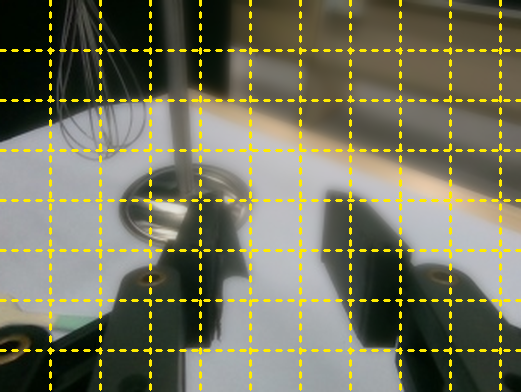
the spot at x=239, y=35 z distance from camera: 2.0 m.
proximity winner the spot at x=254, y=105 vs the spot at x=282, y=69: The spot at x=254, y=105.
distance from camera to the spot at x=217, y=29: 1.4 m.
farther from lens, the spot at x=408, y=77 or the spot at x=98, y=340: The spot at x=408, y=77.
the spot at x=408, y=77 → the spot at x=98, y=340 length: 1.8 m.
